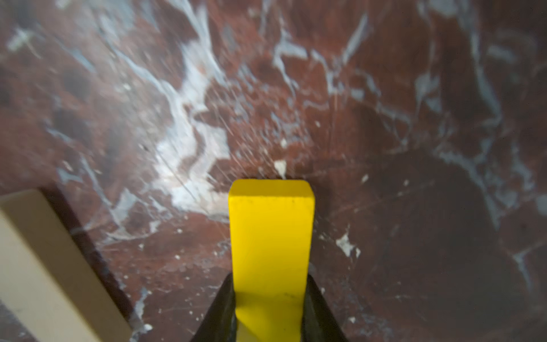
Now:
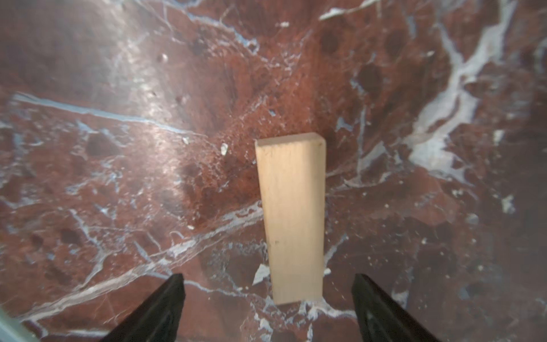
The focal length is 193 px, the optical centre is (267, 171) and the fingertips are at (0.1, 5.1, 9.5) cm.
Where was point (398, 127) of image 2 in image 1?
[137, 172]
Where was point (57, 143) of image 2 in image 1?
out of view
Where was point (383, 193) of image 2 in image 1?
[165, 244]
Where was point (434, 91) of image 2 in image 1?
[158, 128]
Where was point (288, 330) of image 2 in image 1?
out of view
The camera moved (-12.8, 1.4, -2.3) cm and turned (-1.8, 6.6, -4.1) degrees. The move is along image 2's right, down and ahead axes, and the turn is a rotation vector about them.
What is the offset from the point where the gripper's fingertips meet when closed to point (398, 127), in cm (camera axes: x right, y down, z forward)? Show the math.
In image 1: (137, 172)
Lens distortion: small
With the camera's turn undone = (137, 172) rotated by (1.8, -6.6, 4.1) degrees = (102, 155)
Disparity in x = 102 - 398 = -296 px
Pixels from centre = 102 - 267 = -165 px
Depth = (focal length × move right - pixels from centre × move ahead) / disparity = (193 × (-12.8) - (-165) × (-2.3)) / (-296) = (-2470.4 - 379.5) / (-296) = -2849.9 / (-296) = 9.6 cm
Right of the camera = (x - centre x) × depth / focal length = (398 - 267) × 9.6 / 193 = 6.5 cm
Down from the camera = (y - centre y) × depth / focal length = (127 - 171) × 9.6 / 193 = -2.2 cm
From the fingertips = (right, down, depth) - fingertips = (6.5, -2.2, 9.6) - (0.1, 5.1, 9.5) = (6.4, -7.3, 0.1) cm
Would the fingertips close on that exact spot? no
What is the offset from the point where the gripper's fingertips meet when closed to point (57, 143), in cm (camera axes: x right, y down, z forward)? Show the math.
In image 1: out of view, so can't triangulate
Depth by eye ≈ 8.2 cm
Right of the camera = (x - centre x) × depth / focal length = (57 - 267) × 8.2 / 193 = -8.9 cm
Down from the camera = (y - centre y) × depth / focal length = (143 - 171) × 8.2 / 193 = -1.2 cm
From the fingertips = (right, down, depth) - fingertips = (-8.9, -1.2, 8.2) - (0.1, 5.1, 9.5) = (-9.0, -6.3, -1.3) cm
Would the fingertips close on that exact spot? no
